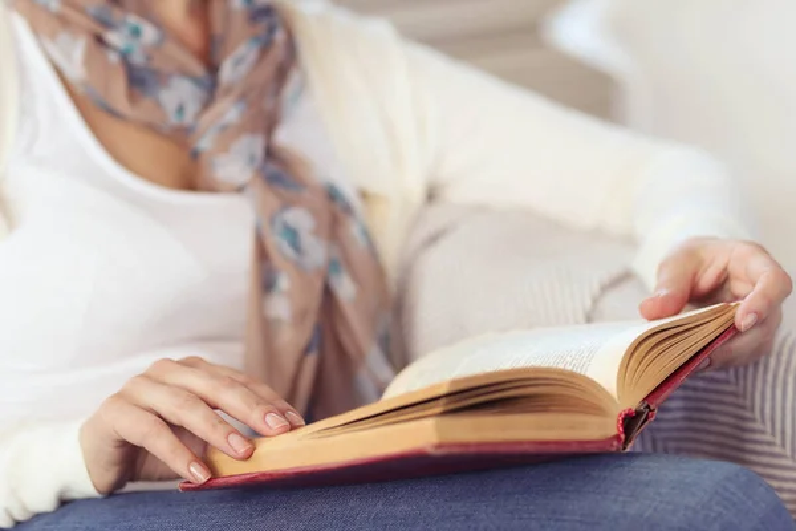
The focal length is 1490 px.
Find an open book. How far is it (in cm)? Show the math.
Position in the image: (496, 404)
Endpoints: (182, 487), (731, 332)
Apparent span = √((731 - 182)² + (487 - 332)²) = 570 px
Actual span ≈ 25.8 cm
Distance = focal length · actual span / apparent span = 1490 · 25.8 / 570 = 67.4 cm
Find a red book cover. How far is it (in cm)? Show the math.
Position in the image: (467, 454)
Endpoints: (185, 490), (734, 331)
Apparent span = √((734 - 185)² + (490 - 331)²) = 572 px
Actual span ≈ 26.2 cm
Distance = focal length · actual span / apparent span = 1490 · 26.2 / 572 = 68.2 cm
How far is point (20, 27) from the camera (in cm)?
96.6
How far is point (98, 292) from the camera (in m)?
0.923
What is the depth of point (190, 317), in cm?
97.2
